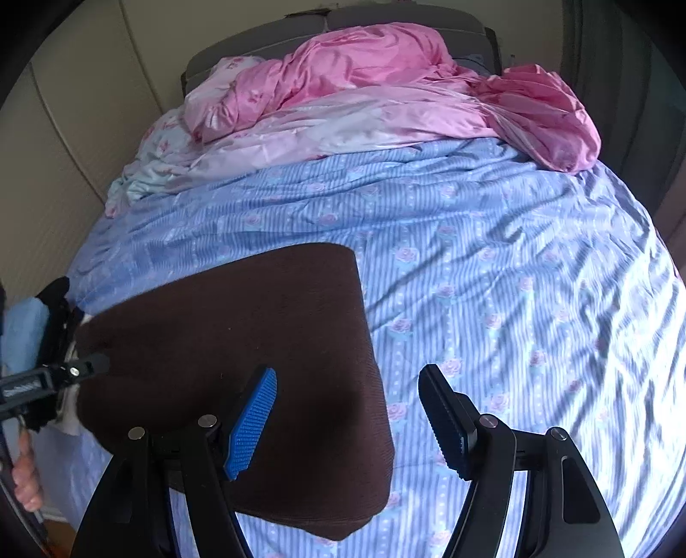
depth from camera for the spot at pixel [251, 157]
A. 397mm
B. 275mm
A
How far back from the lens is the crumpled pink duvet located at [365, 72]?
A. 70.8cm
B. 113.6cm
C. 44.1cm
C
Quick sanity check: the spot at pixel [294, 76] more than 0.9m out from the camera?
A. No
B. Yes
A
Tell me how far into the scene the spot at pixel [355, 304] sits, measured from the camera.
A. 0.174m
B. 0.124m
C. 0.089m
A
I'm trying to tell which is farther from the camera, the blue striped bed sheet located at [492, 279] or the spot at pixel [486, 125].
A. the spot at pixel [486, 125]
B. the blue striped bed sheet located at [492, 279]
A
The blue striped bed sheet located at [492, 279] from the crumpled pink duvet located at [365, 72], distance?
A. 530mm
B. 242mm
A
